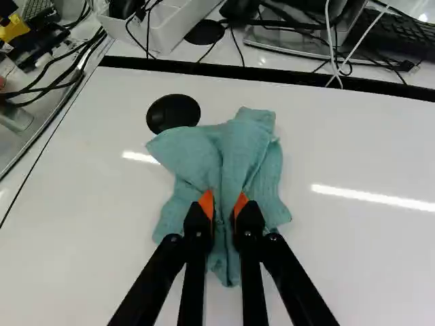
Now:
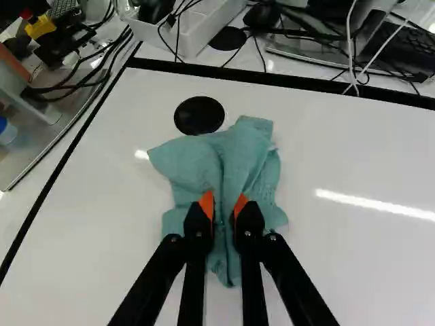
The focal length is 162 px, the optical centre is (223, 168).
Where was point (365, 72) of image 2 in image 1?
[347, 62]
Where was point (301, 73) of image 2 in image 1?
[281, 66]
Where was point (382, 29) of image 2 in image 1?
[364, 16]
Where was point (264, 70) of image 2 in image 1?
[242, 65]
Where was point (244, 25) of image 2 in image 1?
[221, 17]
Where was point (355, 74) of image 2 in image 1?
[338, 65]
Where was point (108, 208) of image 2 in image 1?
[74, 219]
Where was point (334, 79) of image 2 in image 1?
[315, 71]
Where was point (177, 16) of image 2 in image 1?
[147, 10]
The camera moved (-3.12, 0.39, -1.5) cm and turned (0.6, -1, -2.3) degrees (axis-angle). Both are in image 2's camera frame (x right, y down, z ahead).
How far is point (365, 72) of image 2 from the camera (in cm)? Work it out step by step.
Match in image 1: (347, 62)
Lens distortion: small
Without the rotation = (347, 62) rotated by (-0.6, 1, 2.3) degrees = (355, 68)
Disparity in x = 355 - 365 = -10 px
Pixels from centre = 355 - 223 = 132 px
Depth = (focal length * move right - pixels from centre * move ahead) / disparity = (162 * (-3.12) - 132 * (-1.5)) / (-10) = (-505.44 - (-198)) / (-10) = -307.44 / (-10) = 30.7 cm
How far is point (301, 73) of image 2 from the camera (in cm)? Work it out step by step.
Match in image 1: (281, 66)
Lens distortion: small
Without the rotation = (281, 66) rotated by (-0.6, 1, 2.3) degrees = (288, 70)
Disparity in x = 288 - 301 = -13 px
Pixels from centre = 288 - 223 = 65 px
Depth = (focal length * move right - pixels from centre * move ahead) / disparity = (162 * (-3.12) - 65 * (-1.5)) / (-13) = (-505.44 - (-97.5)) / (-13) = -407.94 / (-13) = 31.4 cm
